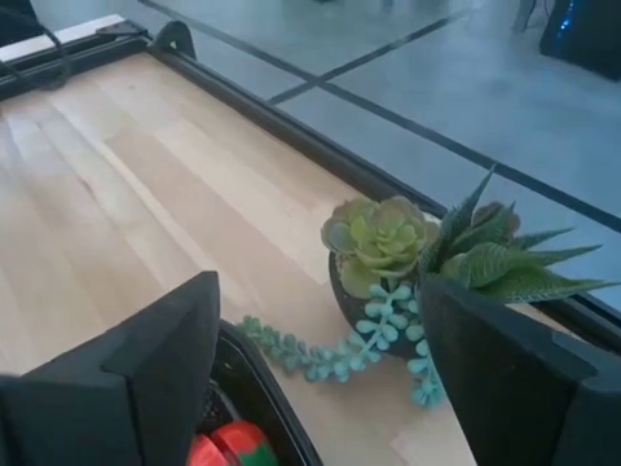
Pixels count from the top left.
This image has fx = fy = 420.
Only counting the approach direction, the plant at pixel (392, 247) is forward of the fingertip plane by 12.7cm.
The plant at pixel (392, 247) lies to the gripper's right.
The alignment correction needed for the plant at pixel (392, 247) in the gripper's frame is 5.3cm right and 3.8cm down.
